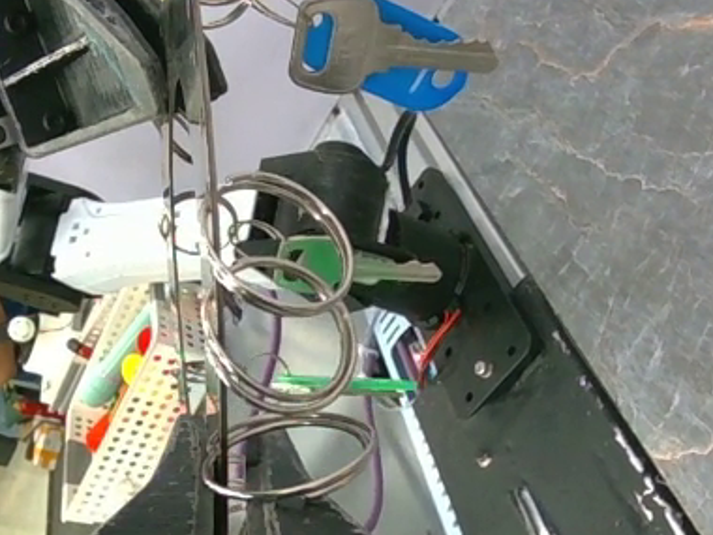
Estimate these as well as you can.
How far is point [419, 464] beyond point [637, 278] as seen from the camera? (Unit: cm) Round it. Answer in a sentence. It's 9cm deeper.
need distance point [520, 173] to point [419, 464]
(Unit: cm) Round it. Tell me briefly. About 20cm apart.
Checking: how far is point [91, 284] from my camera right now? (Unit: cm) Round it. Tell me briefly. Estimated at 57cm.
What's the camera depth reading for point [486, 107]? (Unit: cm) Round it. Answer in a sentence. It's roughly 59cm from the lens.
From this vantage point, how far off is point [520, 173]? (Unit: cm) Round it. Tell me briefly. Estimated at 54cm.
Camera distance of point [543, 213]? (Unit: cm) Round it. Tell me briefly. Depth: 51cm.
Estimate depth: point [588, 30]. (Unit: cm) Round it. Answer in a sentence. It's roughly 53cm from the lens.
